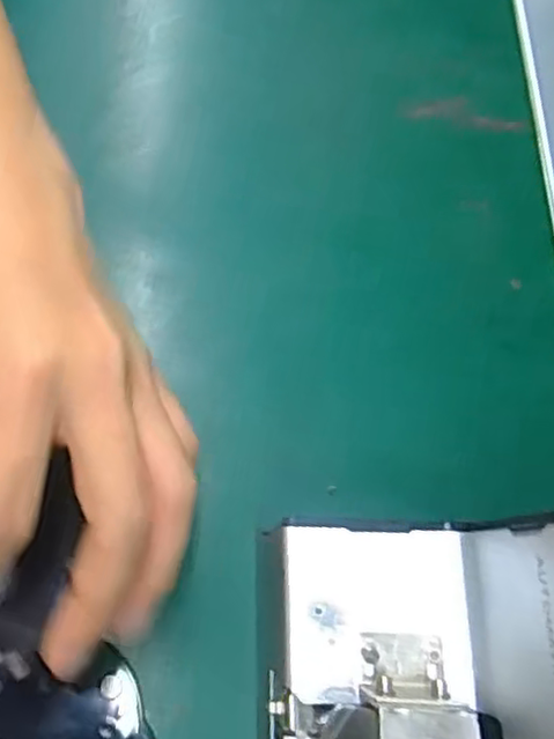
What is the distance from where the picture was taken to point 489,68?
37.0 cm

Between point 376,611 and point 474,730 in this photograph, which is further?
point 376,611

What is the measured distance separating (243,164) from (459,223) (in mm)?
109

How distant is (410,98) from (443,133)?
0.025m

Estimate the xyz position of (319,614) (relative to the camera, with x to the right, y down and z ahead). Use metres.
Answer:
(0.011, 0.071, 0.220)

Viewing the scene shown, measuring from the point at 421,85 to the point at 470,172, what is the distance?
0.174ft

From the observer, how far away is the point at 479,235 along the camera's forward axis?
0.352 m

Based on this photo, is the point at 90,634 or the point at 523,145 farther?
the point at 523,145

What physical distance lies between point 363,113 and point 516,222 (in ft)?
0.299

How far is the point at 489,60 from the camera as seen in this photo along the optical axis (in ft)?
1.218

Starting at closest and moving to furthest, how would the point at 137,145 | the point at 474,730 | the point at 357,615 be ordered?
the point at 474,730 < the point at 357,615 < the point at 137,145

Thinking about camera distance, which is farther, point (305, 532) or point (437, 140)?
point (437, 140)

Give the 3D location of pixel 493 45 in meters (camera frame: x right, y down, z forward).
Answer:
(0.111, -0.171, 0.372)

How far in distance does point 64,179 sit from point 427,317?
18.1 centimetres

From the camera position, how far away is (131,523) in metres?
0.198

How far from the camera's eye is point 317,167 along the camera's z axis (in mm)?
345

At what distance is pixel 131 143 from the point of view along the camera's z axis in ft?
1.100

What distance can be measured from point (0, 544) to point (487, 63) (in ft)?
1.092

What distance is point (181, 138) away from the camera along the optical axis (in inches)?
13.28

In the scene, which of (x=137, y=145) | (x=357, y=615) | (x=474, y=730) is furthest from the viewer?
(x=137, y=145)

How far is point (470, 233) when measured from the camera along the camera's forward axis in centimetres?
35.2

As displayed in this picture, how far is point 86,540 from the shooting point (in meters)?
0.200

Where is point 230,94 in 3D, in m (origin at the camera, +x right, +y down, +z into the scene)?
(-0.024, -0.140, 0.343)
